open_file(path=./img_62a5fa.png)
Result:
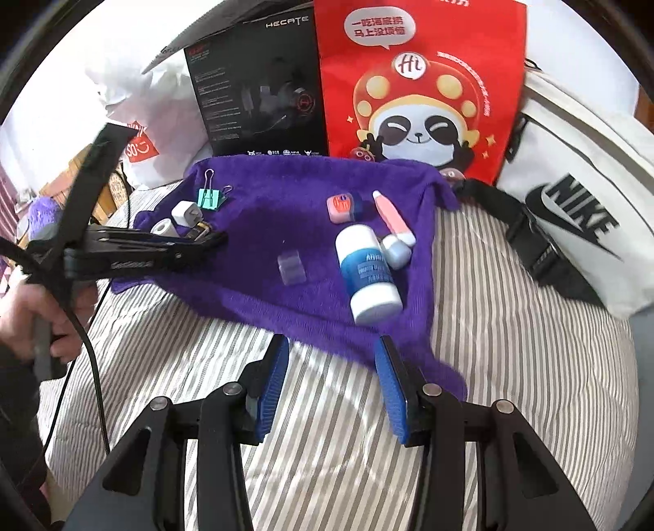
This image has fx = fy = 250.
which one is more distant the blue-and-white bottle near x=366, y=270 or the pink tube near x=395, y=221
pink tube

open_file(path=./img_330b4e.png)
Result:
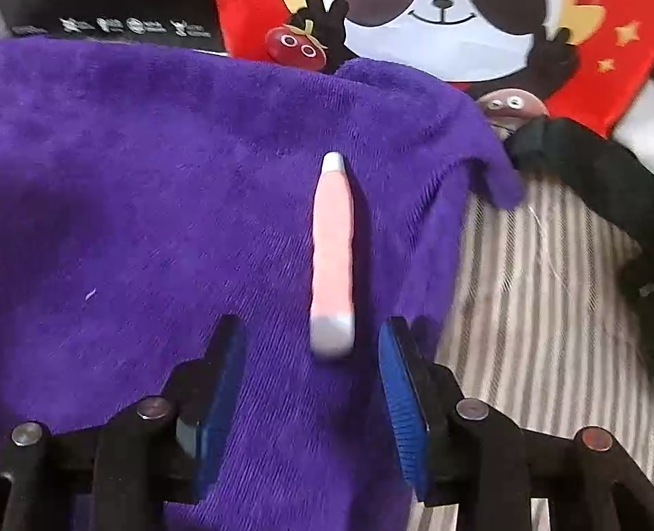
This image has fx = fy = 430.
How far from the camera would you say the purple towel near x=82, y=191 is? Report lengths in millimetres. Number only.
188

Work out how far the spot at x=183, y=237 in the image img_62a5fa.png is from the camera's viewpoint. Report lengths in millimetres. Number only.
257

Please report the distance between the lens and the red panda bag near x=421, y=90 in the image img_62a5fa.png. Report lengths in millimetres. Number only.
204

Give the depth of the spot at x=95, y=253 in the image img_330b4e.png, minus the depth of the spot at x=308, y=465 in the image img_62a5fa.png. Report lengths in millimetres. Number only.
40

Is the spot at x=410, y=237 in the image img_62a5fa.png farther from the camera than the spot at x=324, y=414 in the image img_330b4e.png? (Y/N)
Y.

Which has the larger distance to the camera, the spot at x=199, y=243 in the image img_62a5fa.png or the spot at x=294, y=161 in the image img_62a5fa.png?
spot at x=294, y=161 in the image img_62a5fa.png

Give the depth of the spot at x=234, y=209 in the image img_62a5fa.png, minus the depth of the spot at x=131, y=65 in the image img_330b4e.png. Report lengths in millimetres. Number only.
101

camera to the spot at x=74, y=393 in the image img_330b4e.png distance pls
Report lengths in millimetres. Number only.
148

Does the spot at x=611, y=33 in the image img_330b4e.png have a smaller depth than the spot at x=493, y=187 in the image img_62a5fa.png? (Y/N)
Y.

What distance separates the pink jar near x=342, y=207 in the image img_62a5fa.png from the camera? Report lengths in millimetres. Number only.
244

